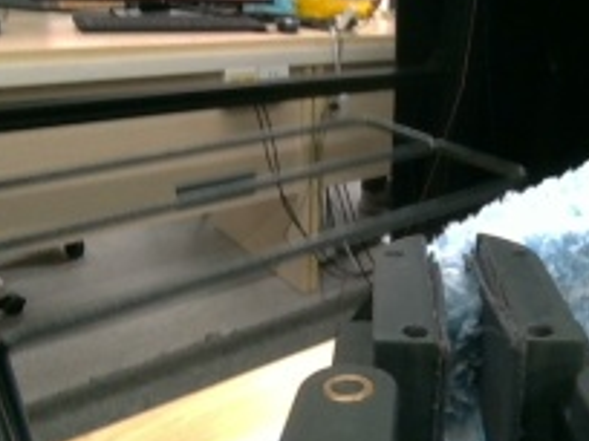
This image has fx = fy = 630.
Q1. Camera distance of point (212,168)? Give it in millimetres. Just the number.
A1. 1584

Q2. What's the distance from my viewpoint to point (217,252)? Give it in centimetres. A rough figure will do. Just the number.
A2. 210

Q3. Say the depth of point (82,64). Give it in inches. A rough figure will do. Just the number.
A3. 52

